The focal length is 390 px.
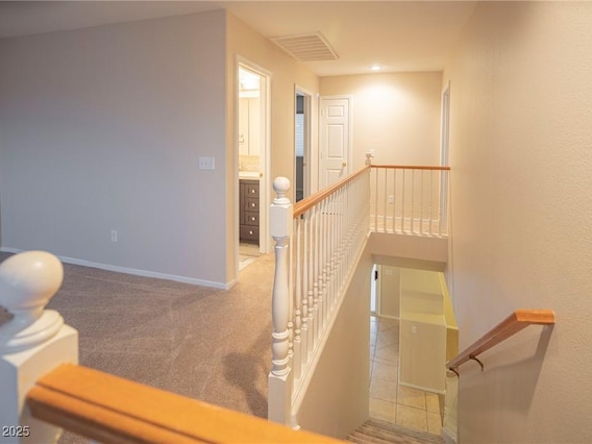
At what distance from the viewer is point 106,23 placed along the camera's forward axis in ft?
12.4

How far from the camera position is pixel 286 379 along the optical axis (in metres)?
1.73

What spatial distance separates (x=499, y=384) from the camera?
2167 millimetres

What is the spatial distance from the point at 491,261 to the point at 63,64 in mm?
4494

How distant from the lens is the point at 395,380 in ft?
22.1

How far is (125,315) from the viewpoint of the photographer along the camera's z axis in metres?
3.02

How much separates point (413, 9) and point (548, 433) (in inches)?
127

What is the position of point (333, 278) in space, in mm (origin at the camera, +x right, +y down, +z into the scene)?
(266, 406, 2757)

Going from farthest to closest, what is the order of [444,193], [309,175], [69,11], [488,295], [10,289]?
[309,175] → [444,193] → [69,11] → [488,295] → [10,289]

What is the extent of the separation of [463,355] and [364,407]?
2.29 metres

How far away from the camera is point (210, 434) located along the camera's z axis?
514 millimetres

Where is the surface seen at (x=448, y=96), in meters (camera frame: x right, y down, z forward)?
(2.05, -1.68, 5.12)

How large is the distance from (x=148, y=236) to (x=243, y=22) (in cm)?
224

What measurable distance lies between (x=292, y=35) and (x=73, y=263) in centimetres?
338

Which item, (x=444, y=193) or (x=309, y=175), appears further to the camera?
(x=309, y=175)

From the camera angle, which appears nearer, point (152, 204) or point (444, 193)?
point (152, 204)

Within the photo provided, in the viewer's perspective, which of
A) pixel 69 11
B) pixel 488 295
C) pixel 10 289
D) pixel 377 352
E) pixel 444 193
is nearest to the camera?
pixel 10 289

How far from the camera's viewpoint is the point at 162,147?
3.72 meters

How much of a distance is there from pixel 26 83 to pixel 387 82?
477 cm

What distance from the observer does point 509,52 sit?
2.22 metres

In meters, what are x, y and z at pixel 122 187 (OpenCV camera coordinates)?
(-1.75, -0.35, 3.94)

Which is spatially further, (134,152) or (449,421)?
(449,421)

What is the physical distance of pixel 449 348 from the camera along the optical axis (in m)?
7.16
